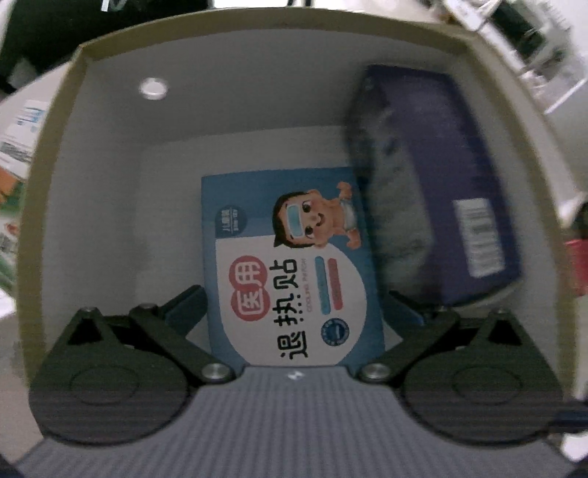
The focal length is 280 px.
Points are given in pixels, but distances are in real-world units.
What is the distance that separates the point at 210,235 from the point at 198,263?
2.7 centimetres

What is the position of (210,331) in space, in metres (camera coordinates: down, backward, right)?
(0.068, -0.170, -0.058)

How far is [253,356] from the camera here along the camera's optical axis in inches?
6.63

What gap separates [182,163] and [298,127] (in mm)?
102

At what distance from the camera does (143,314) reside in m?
0.09

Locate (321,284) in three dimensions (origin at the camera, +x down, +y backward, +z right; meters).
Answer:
(0.035, -0.182, 0.017)

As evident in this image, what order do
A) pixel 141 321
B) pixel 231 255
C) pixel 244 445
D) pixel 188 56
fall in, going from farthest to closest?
pixel 231 255 > pixel 188 56 > pixel 141 321 > pixel 244 445

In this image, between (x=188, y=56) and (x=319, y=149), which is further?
(x=319, y=149)

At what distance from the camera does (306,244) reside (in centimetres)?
18.8

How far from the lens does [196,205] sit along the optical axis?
20.4cm

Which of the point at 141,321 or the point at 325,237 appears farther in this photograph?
the point at 325,237

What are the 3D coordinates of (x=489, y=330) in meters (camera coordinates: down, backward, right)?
(0.033, -0.071, 0.065)

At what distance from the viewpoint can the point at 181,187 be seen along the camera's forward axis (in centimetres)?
20.5

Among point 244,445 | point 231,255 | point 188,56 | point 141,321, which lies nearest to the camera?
point 244,445

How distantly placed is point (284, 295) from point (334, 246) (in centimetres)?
4.8

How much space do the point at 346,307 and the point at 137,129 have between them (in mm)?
215

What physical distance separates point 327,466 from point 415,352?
0.05m

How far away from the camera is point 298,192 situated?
0.646 ft

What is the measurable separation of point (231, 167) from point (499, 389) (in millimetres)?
215

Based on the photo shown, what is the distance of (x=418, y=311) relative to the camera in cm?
10.5

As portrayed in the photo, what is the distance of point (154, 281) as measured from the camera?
18.7 cm

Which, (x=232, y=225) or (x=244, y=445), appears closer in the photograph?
(x=244, y=445)

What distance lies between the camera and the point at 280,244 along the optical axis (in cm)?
18.7
